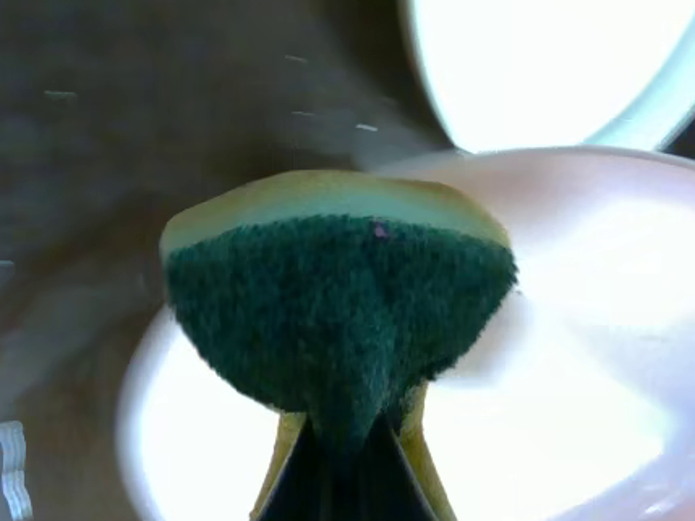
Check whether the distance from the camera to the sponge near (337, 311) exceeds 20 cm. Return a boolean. False
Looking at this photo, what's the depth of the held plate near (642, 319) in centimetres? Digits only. 13.2
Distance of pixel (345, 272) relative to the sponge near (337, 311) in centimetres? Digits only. 0.6
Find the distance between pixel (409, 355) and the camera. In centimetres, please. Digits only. 8.1
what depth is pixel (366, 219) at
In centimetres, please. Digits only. 7.8
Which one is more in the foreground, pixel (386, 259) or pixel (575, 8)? pixel (386, 259)
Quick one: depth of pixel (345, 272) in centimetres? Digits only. 7.6
